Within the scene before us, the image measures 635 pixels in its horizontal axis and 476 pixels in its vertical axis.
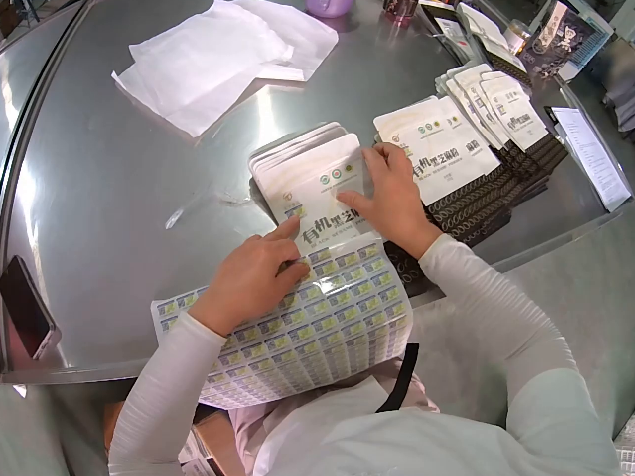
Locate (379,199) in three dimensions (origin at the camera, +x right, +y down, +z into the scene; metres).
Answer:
(0.072, -0.044, 0.348)

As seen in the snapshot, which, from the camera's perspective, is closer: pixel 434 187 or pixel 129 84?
pixel 434 187

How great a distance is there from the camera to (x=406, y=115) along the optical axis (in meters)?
0.446

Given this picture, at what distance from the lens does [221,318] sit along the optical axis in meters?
0.264

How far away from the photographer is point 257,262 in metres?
0.294

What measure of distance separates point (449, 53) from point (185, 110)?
0.607m

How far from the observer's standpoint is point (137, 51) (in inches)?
19.87

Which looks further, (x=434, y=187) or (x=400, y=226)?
(x=434, y=187)

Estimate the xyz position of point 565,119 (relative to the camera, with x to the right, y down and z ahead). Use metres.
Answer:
(0.650, -0.317, 0.566)

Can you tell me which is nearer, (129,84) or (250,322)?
(250,322)

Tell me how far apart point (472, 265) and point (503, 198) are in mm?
204

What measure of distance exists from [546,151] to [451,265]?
39.3 centimetres

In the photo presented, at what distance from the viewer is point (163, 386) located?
226 millimetres

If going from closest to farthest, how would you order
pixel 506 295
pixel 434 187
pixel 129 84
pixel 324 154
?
pixel 506 295, pixel 324 154, pixel 434 187, pixel 129 84

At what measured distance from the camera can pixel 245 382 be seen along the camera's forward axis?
1.082ft

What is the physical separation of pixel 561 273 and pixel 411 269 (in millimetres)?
1383

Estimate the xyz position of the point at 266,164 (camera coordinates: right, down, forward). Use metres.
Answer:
(-0.064, -0.091, 0.373)

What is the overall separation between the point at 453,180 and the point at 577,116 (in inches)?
25.41

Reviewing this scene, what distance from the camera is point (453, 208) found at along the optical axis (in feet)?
1.343

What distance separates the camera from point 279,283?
305 millimetres

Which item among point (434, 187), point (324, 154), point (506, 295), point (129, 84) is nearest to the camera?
point (506, 295)

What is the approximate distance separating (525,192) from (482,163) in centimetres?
10.5

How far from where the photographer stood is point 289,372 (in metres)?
0.347
